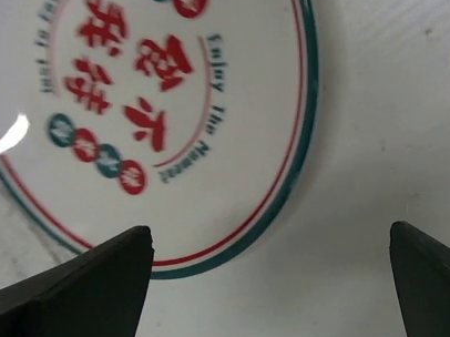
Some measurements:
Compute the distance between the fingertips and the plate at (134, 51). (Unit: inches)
4.6

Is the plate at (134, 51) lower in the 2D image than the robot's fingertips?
no

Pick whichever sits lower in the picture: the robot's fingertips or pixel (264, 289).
pixel (264, 289)

